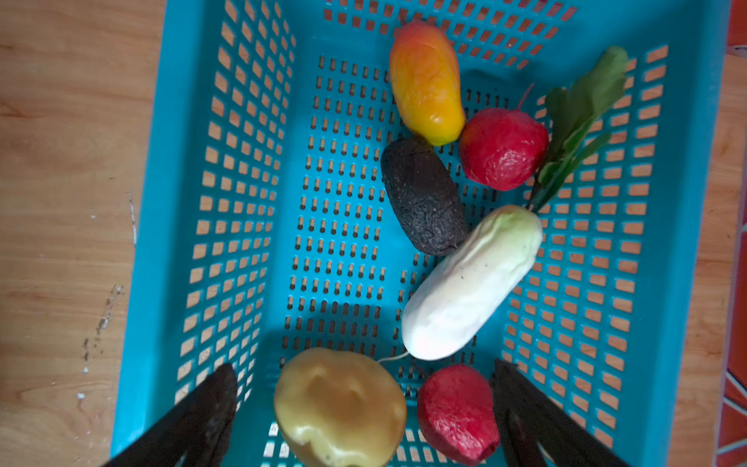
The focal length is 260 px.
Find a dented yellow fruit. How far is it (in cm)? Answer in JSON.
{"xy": [339, 404], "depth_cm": 16.6}
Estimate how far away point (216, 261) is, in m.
0.135
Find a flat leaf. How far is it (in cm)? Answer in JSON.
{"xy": [582, 109], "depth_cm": 16.4}
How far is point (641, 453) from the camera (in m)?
0.138
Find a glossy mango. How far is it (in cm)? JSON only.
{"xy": [424, 81], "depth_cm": 17.5}
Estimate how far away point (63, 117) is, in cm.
19.2
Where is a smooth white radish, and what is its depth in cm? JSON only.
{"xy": [469, 283], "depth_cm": 18.2}
